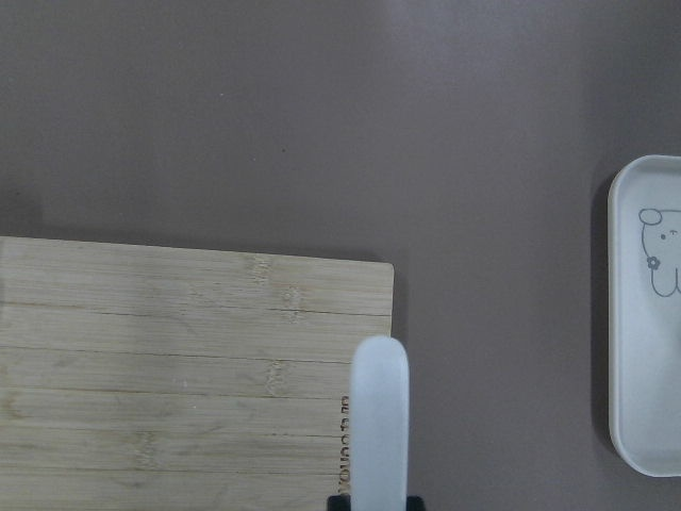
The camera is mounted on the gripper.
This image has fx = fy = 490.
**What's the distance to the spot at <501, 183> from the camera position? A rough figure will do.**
14 inches

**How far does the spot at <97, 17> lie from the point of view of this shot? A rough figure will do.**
12 inches

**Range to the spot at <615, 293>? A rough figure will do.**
13 inches

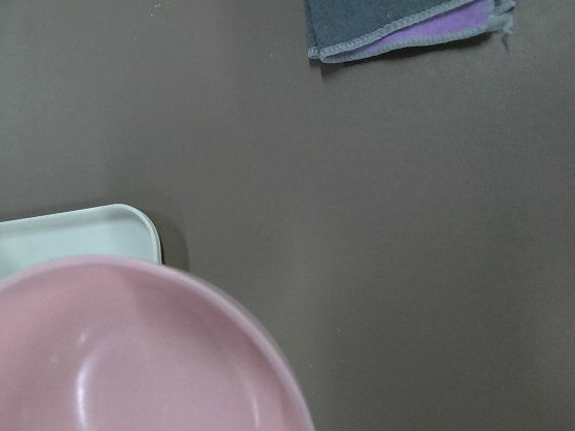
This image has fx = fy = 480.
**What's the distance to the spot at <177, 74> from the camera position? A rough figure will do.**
14 inches

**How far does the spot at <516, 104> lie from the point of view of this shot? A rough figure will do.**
11 inches

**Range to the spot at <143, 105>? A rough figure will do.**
14 inches

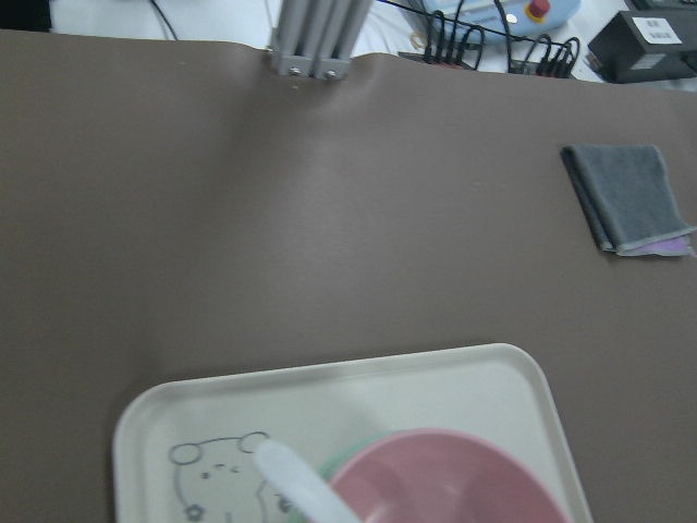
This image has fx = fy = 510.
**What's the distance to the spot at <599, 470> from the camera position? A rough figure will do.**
15 inches

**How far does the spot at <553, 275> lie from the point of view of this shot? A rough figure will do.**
18 inches

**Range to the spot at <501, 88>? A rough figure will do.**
22 inches

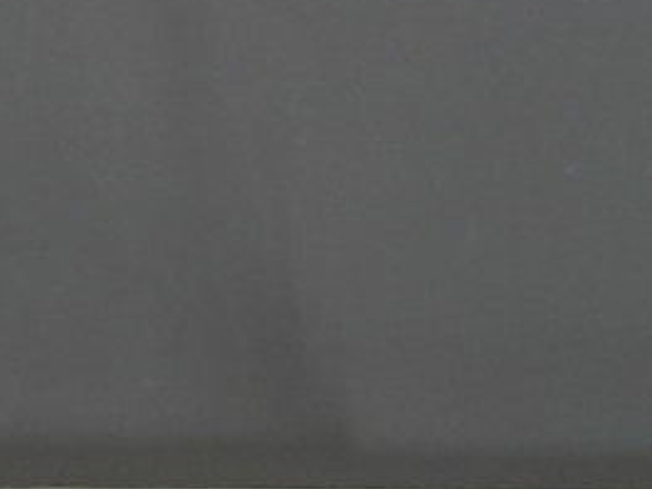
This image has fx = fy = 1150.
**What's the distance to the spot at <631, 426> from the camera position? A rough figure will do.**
7 inches

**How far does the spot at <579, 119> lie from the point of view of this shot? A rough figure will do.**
7 inches

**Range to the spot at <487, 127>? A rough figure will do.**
7 inches

